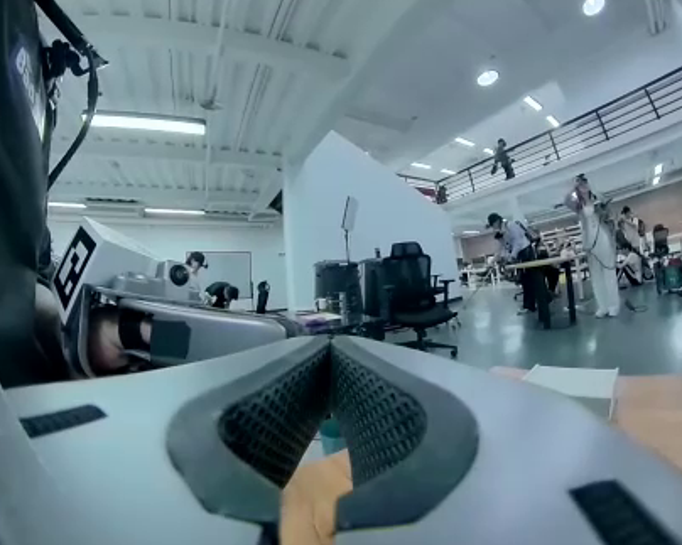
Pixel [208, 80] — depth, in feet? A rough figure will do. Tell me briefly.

Roughly 6 ft from the viewpoint.

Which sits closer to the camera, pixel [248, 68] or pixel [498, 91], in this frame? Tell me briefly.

Pixel [248, 68], it seems.

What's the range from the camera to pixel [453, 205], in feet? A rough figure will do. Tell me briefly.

Around 17 ft.

